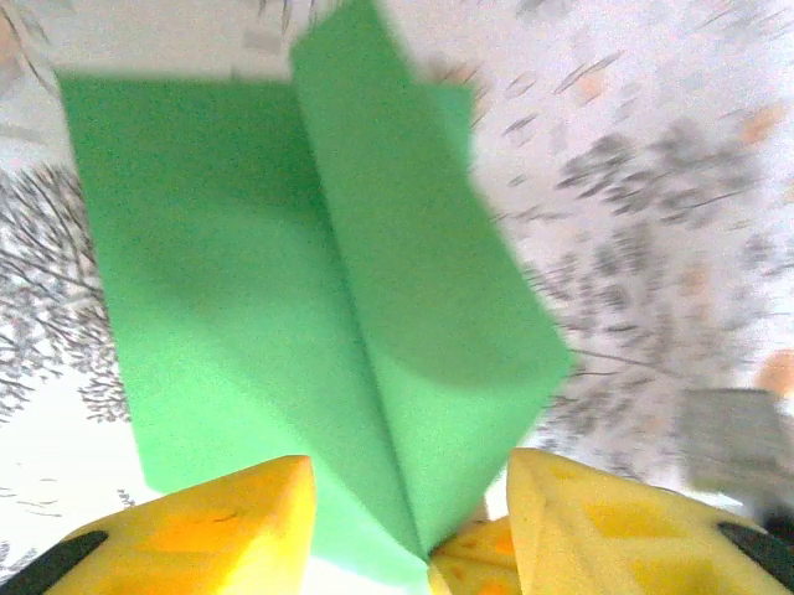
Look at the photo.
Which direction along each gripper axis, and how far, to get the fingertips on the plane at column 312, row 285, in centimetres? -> 2.6 cm to the left, 1.7 cm up and 5.1 cm forward
